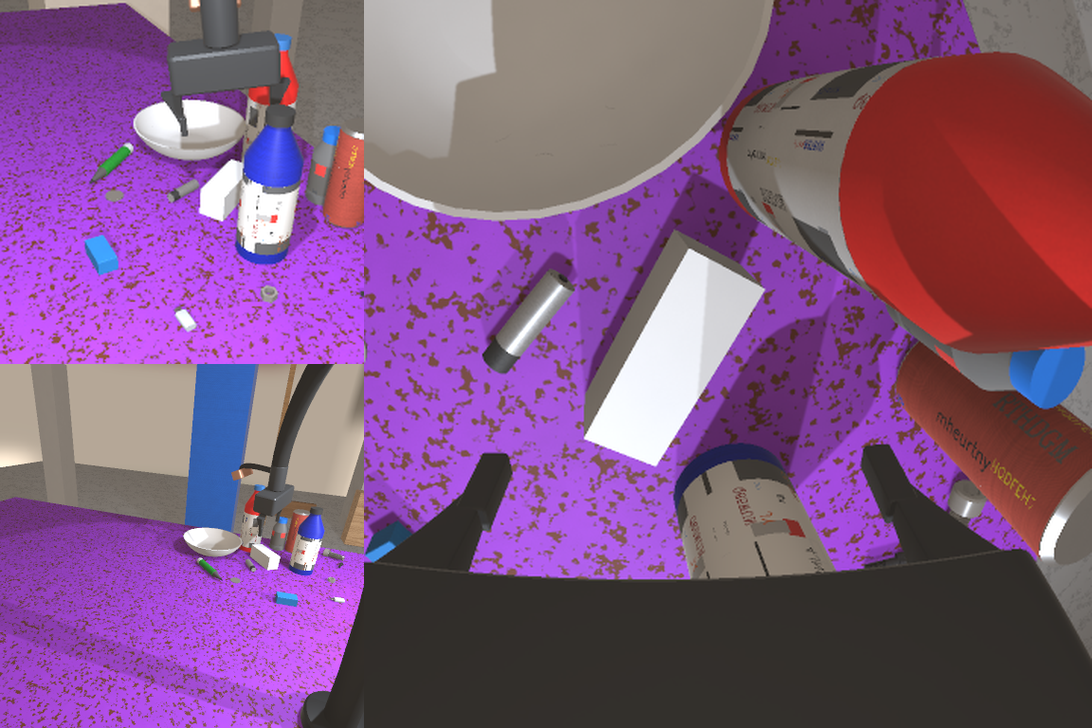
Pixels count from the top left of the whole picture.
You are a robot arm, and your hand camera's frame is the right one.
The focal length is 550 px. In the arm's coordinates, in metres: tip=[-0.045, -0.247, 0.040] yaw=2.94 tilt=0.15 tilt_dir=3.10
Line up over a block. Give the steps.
Block: at (668, 349)
Spot straight below the gripper: (658, 362)
Error right in the image ≈ 0.004 m
Error up in the image ≈ 0.005 m
Image right, in the arm's axes = (cos(yaw), sin(yaw)) = (cos(2.94), sin(2.94)) = (-0.980, 0.200)
Image up, in the arm's axes = (-sin(yaw), cos(yaw)) = (-0.200, -0.980)
Move = error right × image right + error up × image up = 0.004 × (-0.980, 0.200) + 0.005 × (-0.200, -0.980) = (-0.005, -0.004) m
Target = tip + move = (-0.045, -0.247) + (-0.005, -0.004) = (-0.050, -0.251) m
Distance to move = √((-0.005)² + (-0.004)²) = 0.006 m
Lined up to begin with (within 0.02 m)? 0.006 < 0.02, so yes
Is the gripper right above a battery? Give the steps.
Battery: at (528, 322)
Spot straight below the gripper: (658, 362)
Error right in the image ≈ -0.052 m
Error up in the image ≈ 0.013 m
Image right, in the arm's axes = (cos(yaw), sin(yaw)) = (cos(2.94), sin(2.94)) = (-0.980, 0.200)
Image up, in the arm's axes = (-sin(yaw), cos(yaw)) = (-0.200, -0.980)
Move = error right × image right + error up × image up = -0.052 × (-0.980, 0.200) + 0.013 × (-0.200, -0.980) = (0.048, -0.023) m
Target = tip + move = (-0.045, -0.247) + (0.048, -0.023) = (0.003, -0.270) m
Distance to move = √(0.048² + (-0.023)²) = 0.053 m
Lined up (within 0.02 m)? 0.053 ≥ 0.02, so no
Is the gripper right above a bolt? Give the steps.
Bolt: at (965, 501)
Spot straight below the gripper: (658, 362)
Error right in the image ≈ 0.189 m
Error up in the image ≈ -0.122 m
Image right, in the arm's axes = (cos(yaw), sin(yaw)) = (cos(2.94), sin(2.94)) = (-0.980, 0.200)
Image up, in the arm's axes = (-sin(yaw), cos(yaw)) = (-0.200, -0.980)
Move = error right × image right + error up × image up = 0.189 × (-0.980, 0.200) + (-0.122) × (-0.200, -0.980) = (-0.161, 0.157) m
Target = tip + move = (-0.045, -0.247) + (-0.161, 0.157) = (-0.206, -0.090) m
Distance to move = √((-0.161)² + 0.157²) = 0.225 m
Lined up (within 0.02 m)? 0.225 ≥ 0.02, so no
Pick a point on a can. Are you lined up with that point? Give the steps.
Can: at (1023, 456)
Spot straight below the gripper: (658, 362)
Error right in the image ≈ 0.132 m
Error up in the image ≈ -0.024 m
Image right, in the arm's axes = (cos(yaw), sin(yaw)) = (cos(2.94), sin(2.94)) = (-0.980, 0.200)
Image up, in the arm's axes = (-sin(yaw), cos(yaw)) = (-0.200, -0.980)
Move = error right × image right + error up × image up = 0.132 × (-0.980, 0.200) + (-0.024) × (-0.200, -0.980) = (-0.125, 0.050) m
Target = tip + move = (-0.045, -0.247) + (-0.125, 0.050) = (-0.170, -0.197) m
Distance to move = √((-0.125)² + 0.050²) = 0.135 m
Lined up (within 0.02 m)? 0.135 ≥ 0.02, so no
